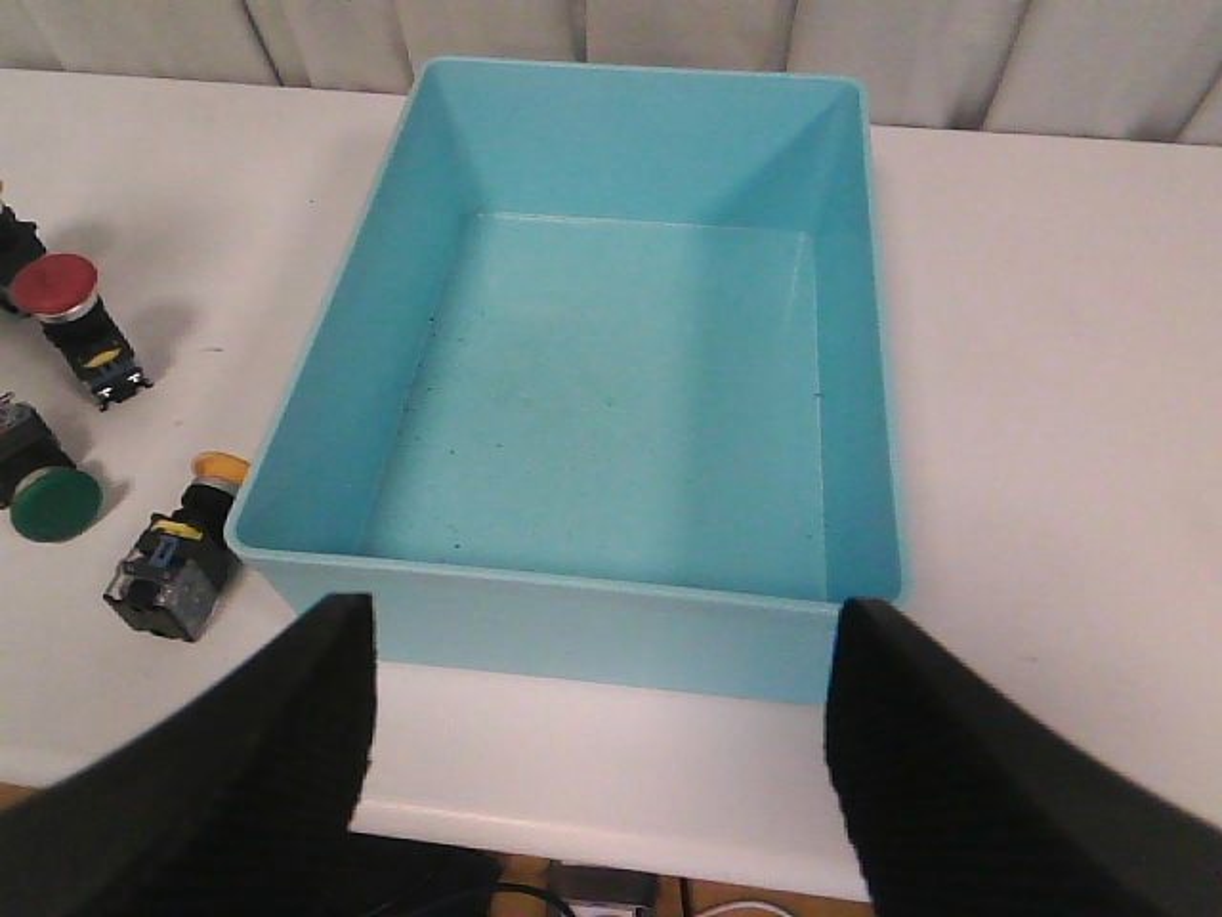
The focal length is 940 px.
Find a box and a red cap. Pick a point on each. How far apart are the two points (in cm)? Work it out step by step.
Box: at (579, 428), depth ≈ 48.3 cm
Red cap: at (52, 285), depth ≈ 45.2 cm
Offset across the image ≈ 25.9 cm
Depth offset = 48.3 − 45.2 = 3.1 cm
Straight-line distance = √(offset across the image² + depth offset²) = √(25.9² + 3.1²) = 26.1 cm
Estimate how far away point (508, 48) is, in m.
0.628
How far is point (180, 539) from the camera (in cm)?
40.6
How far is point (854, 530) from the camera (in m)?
0.388
